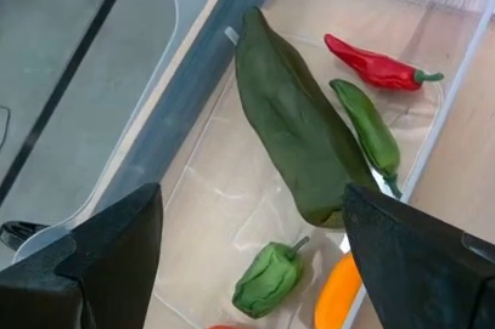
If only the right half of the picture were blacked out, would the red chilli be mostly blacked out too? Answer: yes
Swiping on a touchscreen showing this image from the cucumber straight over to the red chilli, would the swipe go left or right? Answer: right
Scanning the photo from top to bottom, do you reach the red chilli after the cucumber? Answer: no
